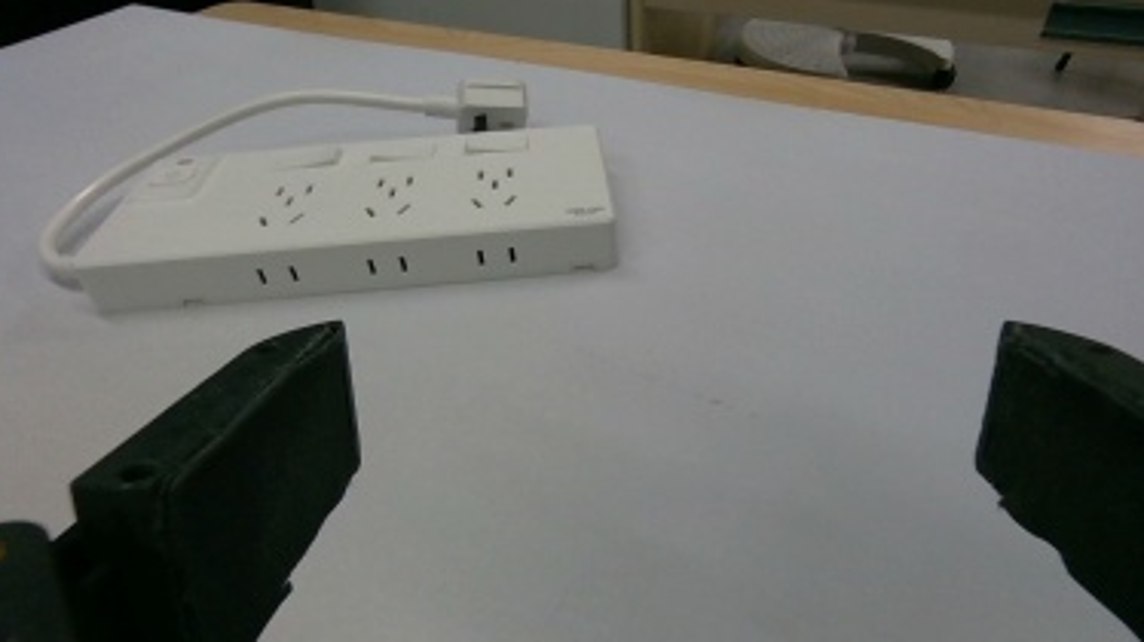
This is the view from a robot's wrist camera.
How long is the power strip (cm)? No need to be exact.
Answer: approx. 21 cm
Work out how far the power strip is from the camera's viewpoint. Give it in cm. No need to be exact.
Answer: approx. 27 cm
